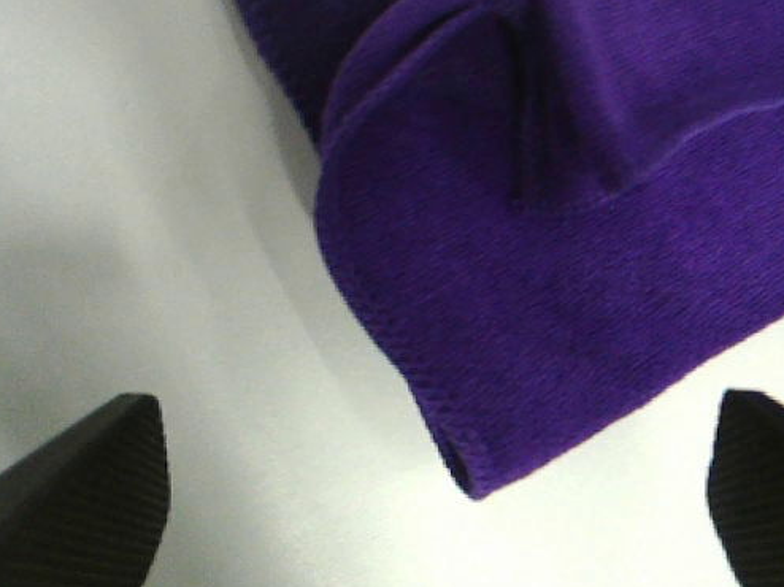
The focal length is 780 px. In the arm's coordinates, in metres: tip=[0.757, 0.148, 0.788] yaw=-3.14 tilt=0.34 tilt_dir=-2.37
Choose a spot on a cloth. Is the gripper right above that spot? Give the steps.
Cloth: pixel (613, 127)
Going straight down, the gripper lands at: (385, 370)
Error right in the picture ~ 0.043 m
Error up in the picture ~ 0.050 m
Picture right, in the arm's axes = (cos(yaw), sin(yaw)) = (cos(-3.14), sin(-3.14)) = (-1.000, -0.002)
Picture up, in the arm's axes = (-sin(yaw), cos(yaw)) = (0.002, -1.000)
Move = error right * picture right + error up * picture up = 0.043 * (-1.000, -0.002) + 0.050 * (0.002, -1.000) = (-0.043, -0.050) m
Target = tip + move = (0.757, 0.148) + (-0.043, -0.050) = (0.714, 0.098) m
Distance to move = sqrt((-0.043)**2 + (-0.050)**2) = 0.066 m
Lined up (within 0.02 m)? 0.066 >= 0.02, so no
